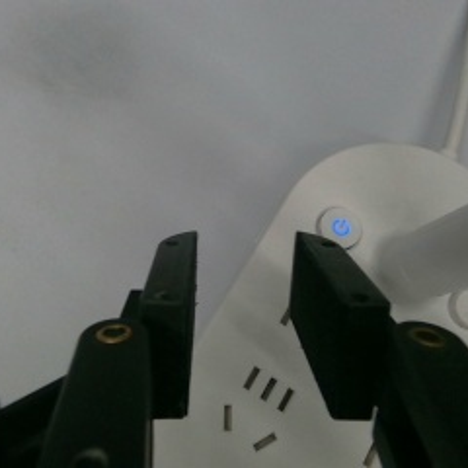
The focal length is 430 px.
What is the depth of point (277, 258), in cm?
15.0
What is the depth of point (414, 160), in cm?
16.8
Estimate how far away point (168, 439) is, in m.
0.13
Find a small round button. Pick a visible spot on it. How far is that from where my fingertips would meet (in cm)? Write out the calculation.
Where the fingertips would meet: pixel (235, 258), depth: about 11.2 cm
Small round button: pixel (338, 223), depth: about 15.4 cm
Ahead = object depth - fingertip depth = 15.4 - 11.2 = 4.2 cm
Right of the fingertips: about 4.1 cm
Down from the fingertips: about -1.0 cm
Straight-line distance = sqrt(ahead^2 + right^2 + down^2) = sqrt(4.2^2 + 4.1^2 + (-1.0)^2) = 6.0 cm
